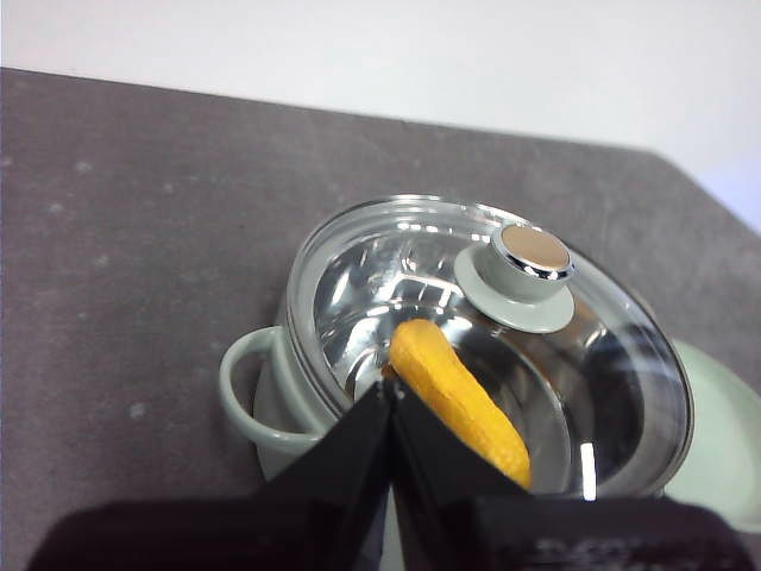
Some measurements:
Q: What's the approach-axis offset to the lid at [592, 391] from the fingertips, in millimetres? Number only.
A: 201
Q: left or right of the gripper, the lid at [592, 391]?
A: right
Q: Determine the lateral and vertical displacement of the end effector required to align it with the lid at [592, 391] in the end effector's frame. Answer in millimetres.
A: 137 right and 122 down
